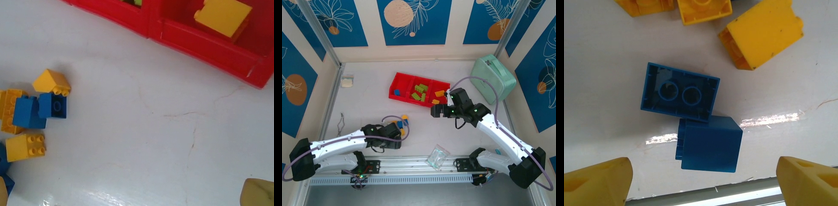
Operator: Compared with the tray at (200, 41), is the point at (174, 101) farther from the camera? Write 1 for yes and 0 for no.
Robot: 1
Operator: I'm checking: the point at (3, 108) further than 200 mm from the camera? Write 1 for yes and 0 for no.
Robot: 1
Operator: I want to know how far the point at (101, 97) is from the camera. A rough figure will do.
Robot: 302 mm
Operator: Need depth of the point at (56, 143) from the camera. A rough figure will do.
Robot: 319 mm
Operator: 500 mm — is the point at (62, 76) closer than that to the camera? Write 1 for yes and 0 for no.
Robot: 1
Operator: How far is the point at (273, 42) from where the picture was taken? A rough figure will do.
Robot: 237 mm
